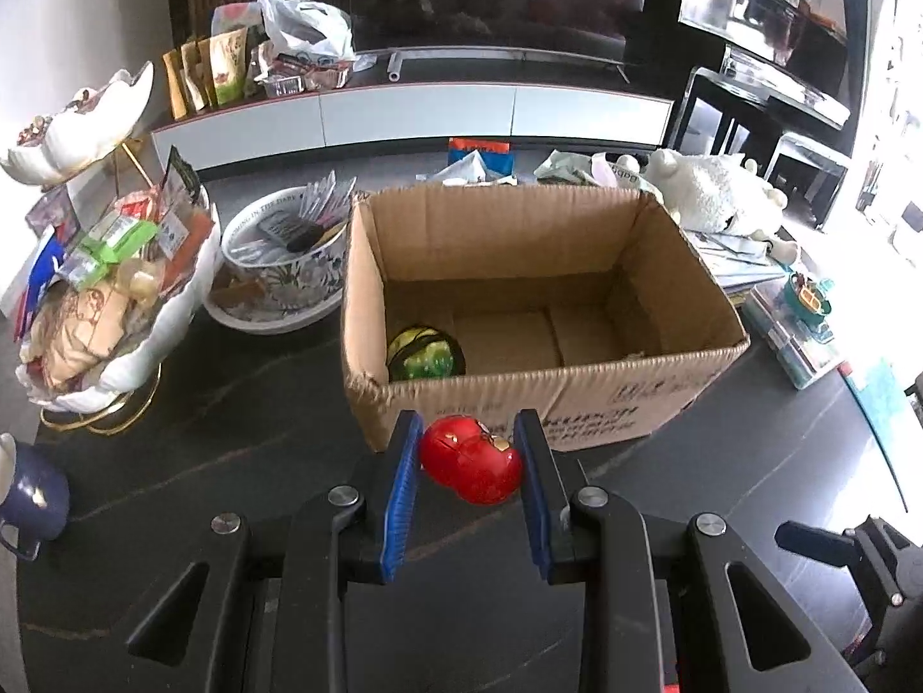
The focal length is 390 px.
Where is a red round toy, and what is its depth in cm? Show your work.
Position in the image: (471, 468)
Edge pixels: (452, 491), (489, 432)
Apparent size = √((489 - 452)² + (491 - 432)²) = 70 px
True size ≈ 1.9 cm
Distance from the camera = focal length · true size / apparent size = 390 · 1.9 / 70 = 10.6 cm
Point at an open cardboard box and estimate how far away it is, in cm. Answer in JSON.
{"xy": [626, 395], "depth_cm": 21.1}
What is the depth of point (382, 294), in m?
0.289
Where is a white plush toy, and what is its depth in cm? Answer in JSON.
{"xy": [715, 190], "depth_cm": 42.8}
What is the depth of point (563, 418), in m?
0.226
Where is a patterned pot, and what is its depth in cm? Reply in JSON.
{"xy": [288, 260], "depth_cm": 33.7}
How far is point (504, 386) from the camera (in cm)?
18.0
